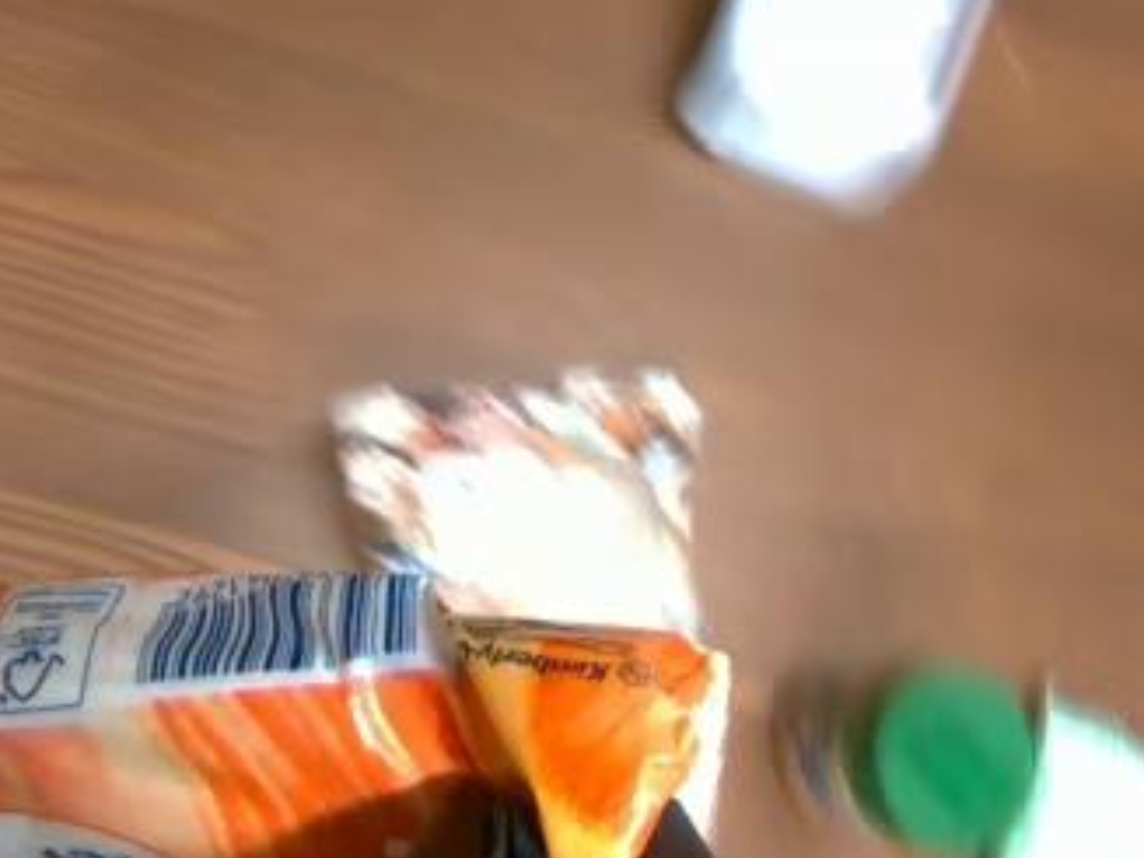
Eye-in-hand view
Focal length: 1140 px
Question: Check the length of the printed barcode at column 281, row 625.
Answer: 2.5 centimetres

